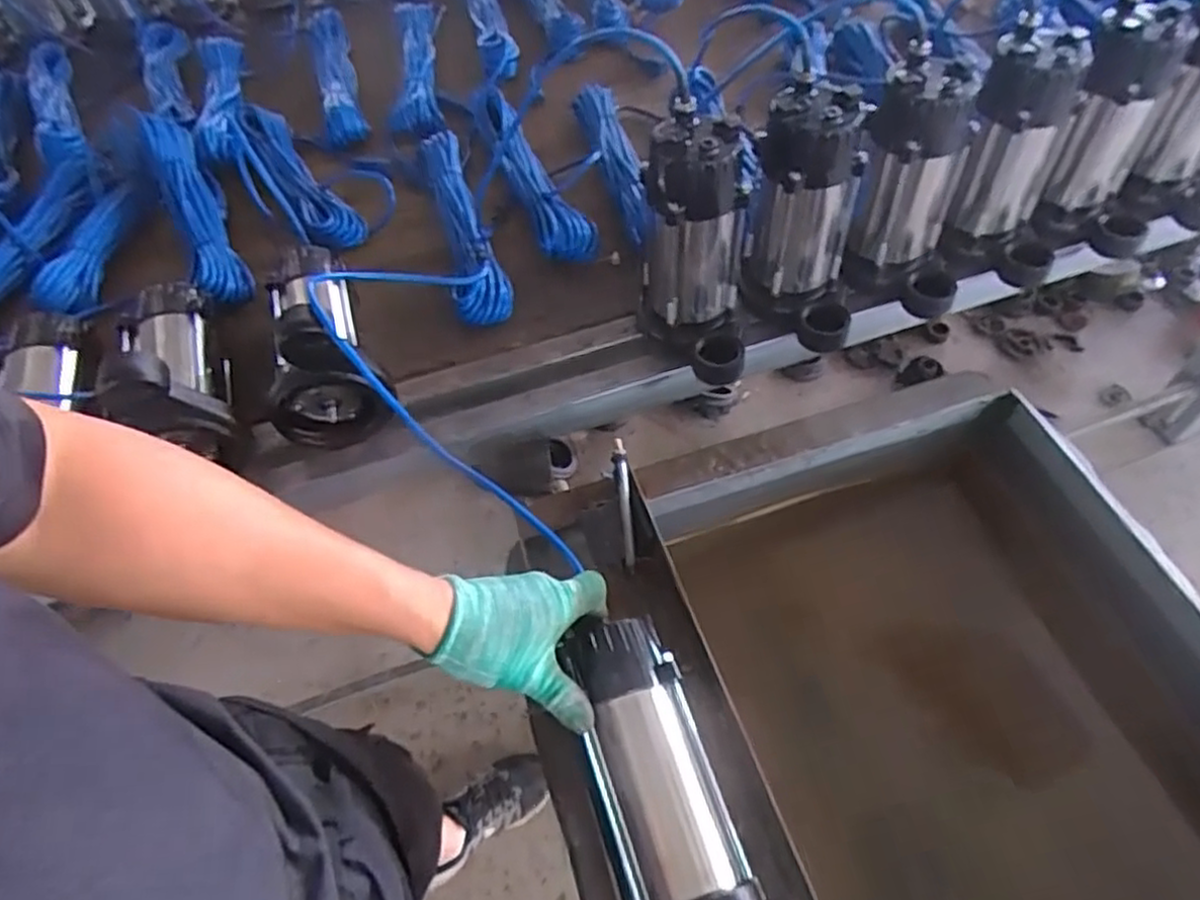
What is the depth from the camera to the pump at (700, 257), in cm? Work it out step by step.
Edges: (695, 102), (695, 373)
Actual span across the line of sight ≈ 27.4 cm
Span in the image = 373 − 102 = 271 px
Focal length ≈ 720 px
Depth = focal length × actual span / span in the image = 720 × 27.4 / 271 = 72.8 cm
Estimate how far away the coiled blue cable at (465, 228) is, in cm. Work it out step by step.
Edges: (435, 132), (493, 325)
Actual span across the line of sight ≈ 26.1 cm
Span in the image = √((493 − 435)² + (325 − 132)²) = 202 px
Depth = focal length × actual span / span in the image = 720 × 26.1 / 202 = 93.0 cm
